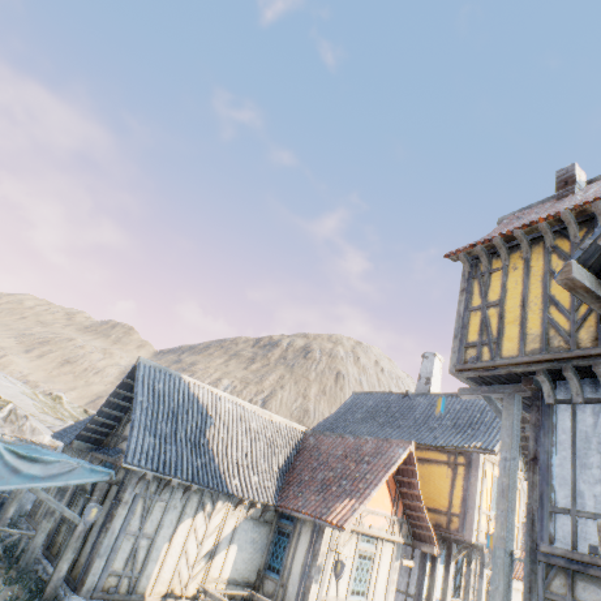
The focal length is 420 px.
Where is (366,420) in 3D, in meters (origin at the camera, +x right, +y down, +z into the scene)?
(3.46, 6.07, 20.96)

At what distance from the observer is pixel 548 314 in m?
7.47

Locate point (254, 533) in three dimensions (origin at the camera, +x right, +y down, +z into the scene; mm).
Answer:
(-1392, 7530, 13789)

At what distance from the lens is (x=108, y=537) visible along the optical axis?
1123cm

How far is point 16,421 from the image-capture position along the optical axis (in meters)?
25.4

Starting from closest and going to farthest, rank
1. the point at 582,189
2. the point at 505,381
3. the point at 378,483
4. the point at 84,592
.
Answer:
the point at 505,381 < the point at 582,189 < the point at 84,592 < the point at 378,483

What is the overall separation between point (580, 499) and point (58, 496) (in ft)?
46.1

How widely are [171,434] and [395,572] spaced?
357 inches

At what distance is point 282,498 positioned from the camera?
1407 centimetres

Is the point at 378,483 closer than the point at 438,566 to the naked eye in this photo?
Yes

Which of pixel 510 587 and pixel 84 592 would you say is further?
pixel 84 592

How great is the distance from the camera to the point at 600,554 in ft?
18.8

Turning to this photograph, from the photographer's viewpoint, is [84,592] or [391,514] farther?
[391,514]

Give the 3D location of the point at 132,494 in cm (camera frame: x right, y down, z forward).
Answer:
(-441, 519, 1171)

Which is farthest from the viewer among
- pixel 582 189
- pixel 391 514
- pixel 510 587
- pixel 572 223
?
pixel 391 514

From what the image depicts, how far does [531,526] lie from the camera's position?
6.88 m

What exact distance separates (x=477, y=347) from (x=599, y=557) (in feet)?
13.0

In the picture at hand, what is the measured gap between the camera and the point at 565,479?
6566 mm

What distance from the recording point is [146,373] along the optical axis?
1406 centimetres

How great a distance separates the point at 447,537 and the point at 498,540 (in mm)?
9794

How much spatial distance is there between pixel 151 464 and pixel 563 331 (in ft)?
34.5

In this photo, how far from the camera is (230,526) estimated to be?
523 inches

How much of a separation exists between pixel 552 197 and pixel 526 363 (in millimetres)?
6345
